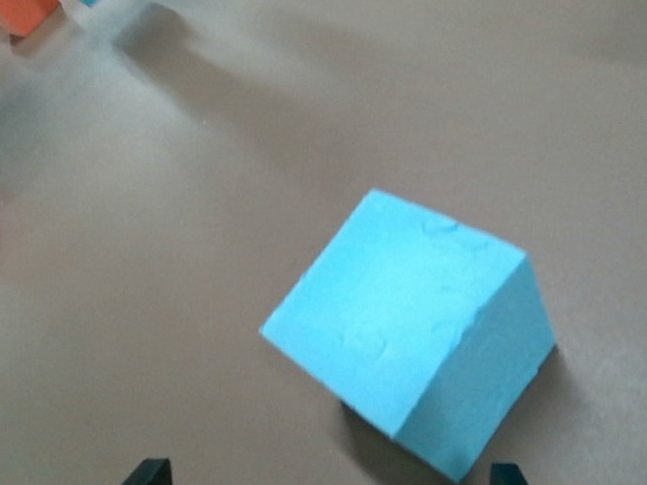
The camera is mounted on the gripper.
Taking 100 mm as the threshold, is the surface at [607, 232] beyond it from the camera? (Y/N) Y
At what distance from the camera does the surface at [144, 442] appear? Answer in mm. around 250 mm
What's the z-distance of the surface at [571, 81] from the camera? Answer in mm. around 250 mm
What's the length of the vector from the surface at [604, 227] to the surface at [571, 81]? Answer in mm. around 87 mm
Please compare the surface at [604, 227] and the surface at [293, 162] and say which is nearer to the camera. the surface at [604, 227]
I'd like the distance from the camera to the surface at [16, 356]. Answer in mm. around 338 mm
